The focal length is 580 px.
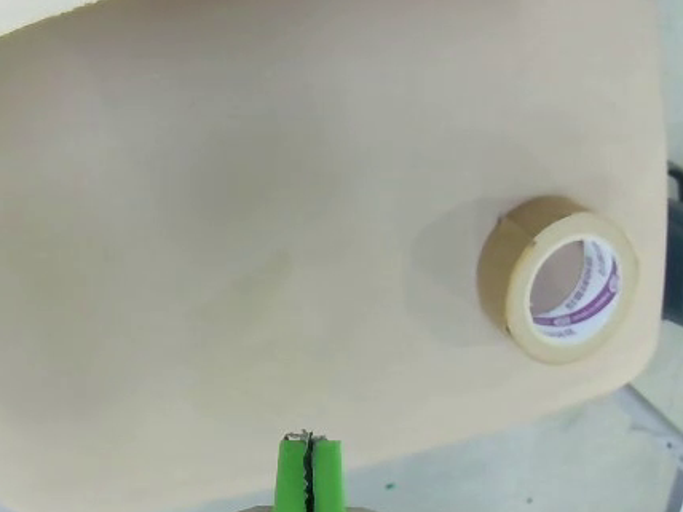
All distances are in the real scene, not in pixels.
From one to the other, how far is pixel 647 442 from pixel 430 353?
1860 mm

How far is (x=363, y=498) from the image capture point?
161.5cm

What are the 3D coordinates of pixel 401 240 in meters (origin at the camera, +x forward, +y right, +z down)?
(0.399, 0.041, -0.011)

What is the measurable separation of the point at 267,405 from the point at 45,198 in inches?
8.57

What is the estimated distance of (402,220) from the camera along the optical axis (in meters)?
0.395

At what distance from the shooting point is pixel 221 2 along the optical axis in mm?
326

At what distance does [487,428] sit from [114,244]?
0.333 m

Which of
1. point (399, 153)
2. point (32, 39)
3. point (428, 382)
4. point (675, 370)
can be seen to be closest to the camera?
point (32, 39)

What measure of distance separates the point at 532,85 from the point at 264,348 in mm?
267

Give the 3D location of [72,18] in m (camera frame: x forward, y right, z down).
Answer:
(0.307, -0.159, -0.150)

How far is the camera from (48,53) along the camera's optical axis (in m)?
0.310

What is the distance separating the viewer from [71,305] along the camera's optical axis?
361mm

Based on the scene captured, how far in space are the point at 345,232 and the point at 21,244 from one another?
0.218 m

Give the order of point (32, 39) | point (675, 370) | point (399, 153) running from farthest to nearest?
point (675, 370), point (399, 153), point (32, 39)

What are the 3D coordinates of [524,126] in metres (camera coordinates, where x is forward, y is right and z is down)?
(0.392, 0.130, -0.093)

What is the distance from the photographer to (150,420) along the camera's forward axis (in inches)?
15.76

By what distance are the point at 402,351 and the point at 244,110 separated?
0.208m

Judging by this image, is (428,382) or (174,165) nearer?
(174,165)

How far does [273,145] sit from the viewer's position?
36.1 cm

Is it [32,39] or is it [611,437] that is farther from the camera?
[611,437]

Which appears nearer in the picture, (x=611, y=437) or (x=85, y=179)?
(x=85, y=179)

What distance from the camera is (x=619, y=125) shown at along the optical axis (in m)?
0.407

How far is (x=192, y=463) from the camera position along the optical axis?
0.420m
